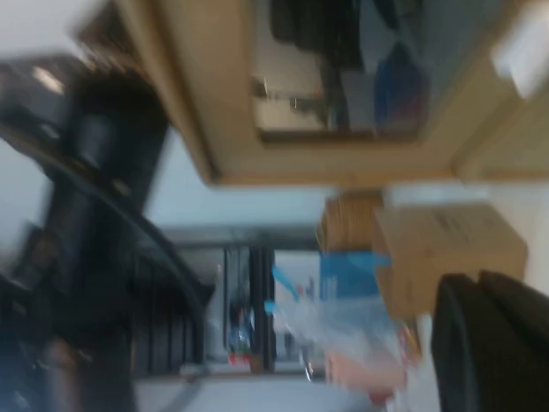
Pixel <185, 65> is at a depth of 7.1 in.
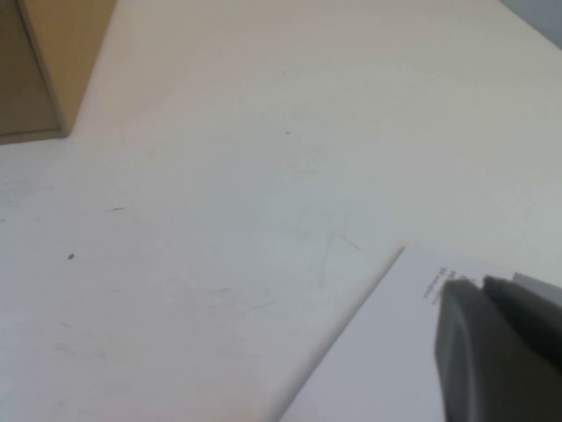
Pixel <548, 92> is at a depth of 17.3 in.
